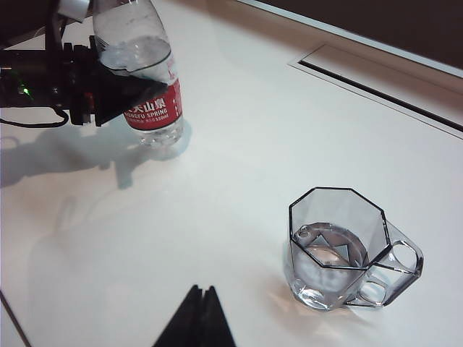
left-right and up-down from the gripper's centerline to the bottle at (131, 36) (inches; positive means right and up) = -4, +1
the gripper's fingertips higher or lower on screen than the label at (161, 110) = lower
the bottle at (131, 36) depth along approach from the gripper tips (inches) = 10
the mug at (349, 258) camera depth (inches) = 13
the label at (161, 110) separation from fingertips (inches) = 13
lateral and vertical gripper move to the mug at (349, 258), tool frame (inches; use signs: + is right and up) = +5, -6
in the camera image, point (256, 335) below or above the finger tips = below
